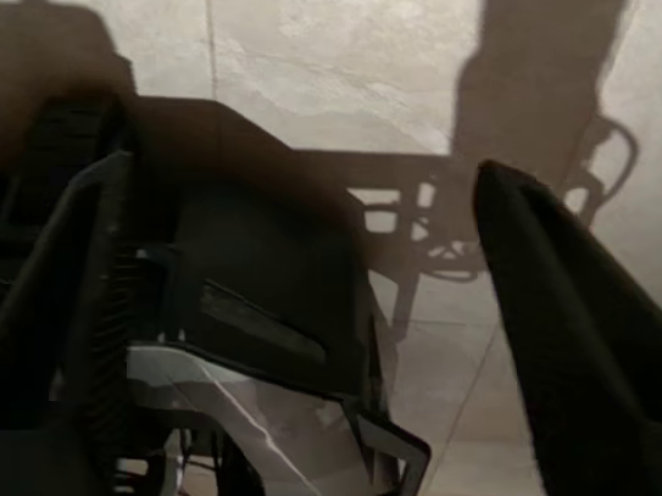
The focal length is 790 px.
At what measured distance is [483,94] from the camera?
0.64m

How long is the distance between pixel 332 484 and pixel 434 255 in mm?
268

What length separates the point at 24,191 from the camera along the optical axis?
565 millimetres

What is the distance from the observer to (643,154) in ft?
2.27

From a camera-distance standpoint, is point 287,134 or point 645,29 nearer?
point 645,29

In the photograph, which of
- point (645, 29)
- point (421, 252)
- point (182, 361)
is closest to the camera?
point (182, 361)

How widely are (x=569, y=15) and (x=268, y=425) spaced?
1.199ft

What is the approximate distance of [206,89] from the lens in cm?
64.1

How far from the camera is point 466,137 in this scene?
681 mm

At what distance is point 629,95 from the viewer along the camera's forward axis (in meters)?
0.64

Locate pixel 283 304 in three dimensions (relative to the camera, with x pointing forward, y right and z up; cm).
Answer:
(57.8, -3.7, -4.0)

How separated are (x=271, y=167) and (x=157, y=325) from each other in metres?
0.27

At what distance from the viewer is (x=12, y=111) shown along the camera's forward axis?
2.184ft

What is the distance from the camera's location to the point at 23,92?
64.7cm

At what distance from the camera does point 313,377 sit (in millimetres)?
562

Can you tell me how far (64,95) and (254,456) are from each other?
33.8cm

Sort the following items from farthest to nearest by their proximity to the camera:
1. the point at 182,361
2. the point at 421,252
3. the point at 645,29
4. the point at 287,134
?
1. the point at 421,252
2. the point at 287,134
3. the point at 645,29
4. the point at 182,361

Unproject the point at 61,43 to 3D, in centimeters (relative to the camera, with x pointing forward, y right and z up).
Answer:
(60.4, -21.6, 16.4)

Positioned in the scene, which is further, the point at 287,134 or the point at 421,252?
the point at 421,252

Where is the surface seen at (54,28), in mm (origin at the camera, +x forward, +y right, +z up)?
(593, -218, 173)

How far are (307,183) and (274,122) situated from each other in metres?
0.08

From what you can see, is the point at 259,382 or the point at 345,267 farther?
the point at 345,267

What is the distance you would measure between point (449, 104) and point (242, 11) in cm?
18.6
